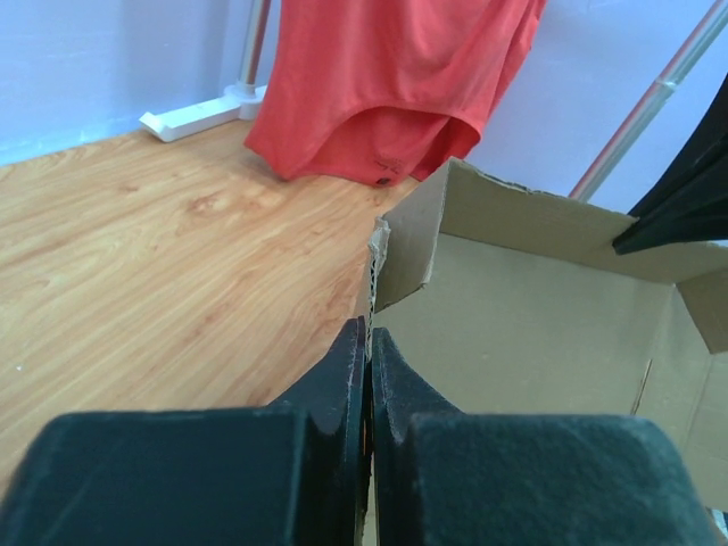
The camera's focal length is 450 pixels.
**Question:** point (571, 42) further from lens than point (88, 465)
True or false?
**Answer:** true

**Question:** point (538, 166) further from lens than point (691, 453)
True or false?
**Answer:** true

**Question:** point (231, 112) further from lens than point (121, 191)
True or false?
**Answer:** true

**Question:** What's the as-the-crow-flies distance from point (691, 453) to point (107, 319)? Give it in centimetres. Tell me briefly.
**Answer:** Point (691, 453) and point (107, 319) are 42.5 cm apart.

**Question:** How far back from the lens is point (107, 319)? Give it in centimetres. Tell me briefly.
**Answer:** Point (107, 319) sits 33.2 cm from the camera.

